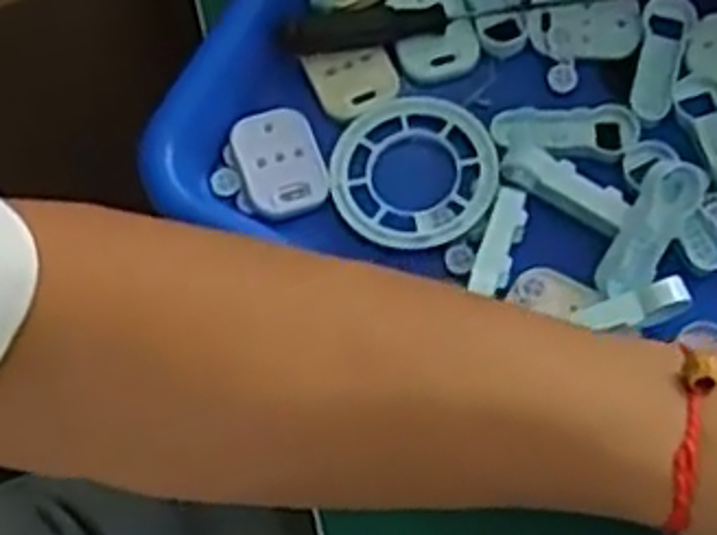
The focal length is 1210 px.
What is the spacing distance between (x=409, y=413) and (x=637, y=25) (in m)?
0.212

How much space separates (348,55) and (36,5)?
0.967 ft

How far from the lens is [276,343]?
29.0 centimetres

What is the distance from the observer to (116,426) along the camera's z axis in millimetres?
302

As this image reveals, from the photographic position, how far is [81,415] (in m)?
0.301

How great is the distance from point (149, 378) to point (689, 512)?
135 millimetres

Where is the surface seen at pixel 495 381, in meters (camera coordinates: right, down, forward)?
(0.033, 0.027, 0.290)

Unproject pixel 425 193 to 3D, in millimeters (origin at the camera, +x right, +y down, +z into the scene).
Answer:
(23, -26, 425)

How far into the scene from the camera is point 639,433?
29.1cm

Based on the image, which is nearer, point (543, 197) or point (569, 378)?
point (569, 378)

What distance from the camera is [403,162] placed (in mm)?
429

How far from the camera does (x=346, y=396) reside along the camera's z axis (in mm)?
287

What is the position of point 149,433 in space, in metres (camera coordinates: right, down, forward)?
(-0.052, 0.041, 0.300)

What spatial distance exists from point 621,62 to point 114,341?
0.752ft

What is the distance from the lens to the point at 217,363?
28.7 cm

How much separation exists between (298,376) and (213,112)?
164 mm

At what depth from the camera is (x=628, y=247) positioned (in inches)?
15.79

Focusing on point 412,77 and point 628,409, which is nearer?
point 628,409

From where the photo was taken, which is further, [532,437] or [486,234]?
[486,234]

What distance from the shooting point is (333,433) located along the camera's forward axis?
0.293 meters
